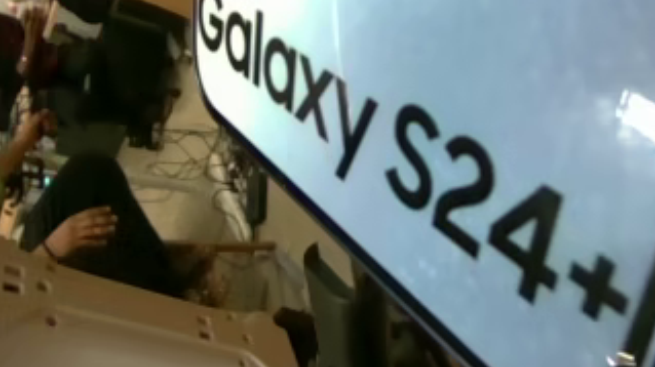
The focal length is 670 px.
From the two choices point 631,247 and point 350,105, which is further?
point 350,105

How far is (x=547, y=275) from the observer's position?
0.042 meters

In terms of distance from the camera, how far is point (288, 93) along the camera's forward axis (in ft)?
0.226

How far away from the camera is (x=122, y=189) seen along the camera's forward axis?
85.67 inches

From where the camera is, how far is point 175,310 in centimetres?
37.7

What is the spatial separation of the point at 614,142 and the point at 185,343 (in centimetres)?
35.3

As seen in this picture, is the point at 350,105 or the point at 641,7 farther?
the point at 350,105

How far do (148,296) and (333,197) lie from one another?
1.070 feet

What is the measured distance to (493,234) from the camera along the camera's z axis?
0.150 feet

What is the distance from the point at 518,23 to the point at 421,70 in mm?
10

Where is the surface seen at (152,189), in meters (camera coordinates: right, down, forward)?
(-0.853, 0.028, 3.376)

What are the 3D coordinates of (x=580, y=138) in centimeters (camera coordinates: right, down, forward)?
(1.5, -0.3, 3.9)

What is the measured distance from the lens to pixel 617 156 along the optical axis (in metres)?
0.037

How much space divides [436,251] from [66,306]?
310 mm

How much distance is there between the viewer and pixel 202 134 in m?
3.191

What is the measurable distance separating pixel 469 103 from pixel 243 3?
3.8 cm

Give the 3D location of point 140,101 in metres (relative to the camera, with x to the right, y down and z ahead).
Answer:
(-0.974, -0.435, 3.582)

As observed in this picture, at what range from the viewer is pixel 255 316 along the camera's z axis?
1.372ft

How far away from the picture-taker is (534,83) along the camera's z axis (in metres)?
0.041
